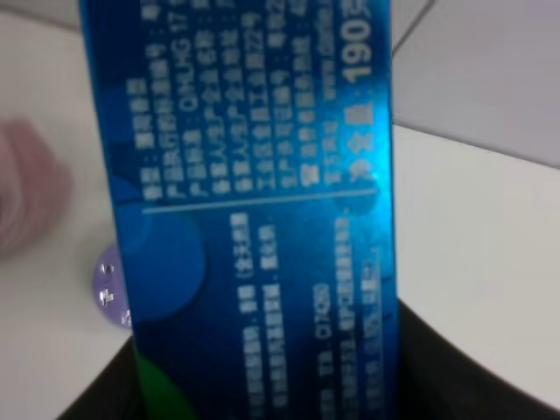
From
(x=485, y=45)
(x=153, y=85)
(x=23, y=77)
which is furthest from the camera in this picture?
(x=23, y=77)

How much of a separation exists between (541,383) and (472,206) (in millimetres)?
173

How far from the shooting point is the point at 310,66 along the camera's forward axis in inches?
3.04

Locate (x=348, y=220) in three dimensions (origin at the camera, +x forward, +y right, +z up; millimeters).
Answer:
(82, 11, -1)

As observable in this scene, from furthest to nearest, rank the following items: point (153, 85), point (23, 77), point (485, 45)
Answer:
point (23, 77)
point (485, 45)
point (153, 85)

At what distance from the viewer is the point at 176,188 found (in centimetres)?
7.9

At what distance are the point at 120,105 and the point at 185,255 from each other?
0.080 feet

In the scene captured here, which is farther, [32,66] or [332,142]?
[32,66]

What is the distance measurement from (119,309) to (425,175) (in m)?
0.317

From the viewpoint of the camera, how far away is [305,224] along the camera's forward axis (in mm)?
82

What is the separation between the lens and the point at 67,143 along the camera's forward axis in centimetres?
46.5

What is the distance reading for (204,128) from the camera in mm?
78

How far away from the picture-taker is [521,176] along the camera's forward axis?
56.0cm

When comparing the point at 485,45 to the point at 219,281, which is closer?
the point at 219,281

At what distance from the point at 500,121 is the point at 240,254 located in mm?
439

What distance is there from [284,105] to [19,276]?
16.12 inches

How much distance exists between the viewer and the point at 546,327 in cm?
50.0

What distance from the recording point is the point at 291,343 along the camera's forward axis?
0.282ft

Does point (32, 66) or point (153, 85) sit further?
point (32, 66)

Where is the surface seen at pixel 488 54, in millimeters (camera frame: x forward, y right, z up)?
(384, 152, 114)

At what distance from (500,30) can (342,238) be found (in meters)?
0.334

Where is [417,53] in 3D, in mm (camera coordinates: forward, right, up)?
(391, 104, 117)

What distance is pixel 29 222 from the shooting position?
0.436 meters
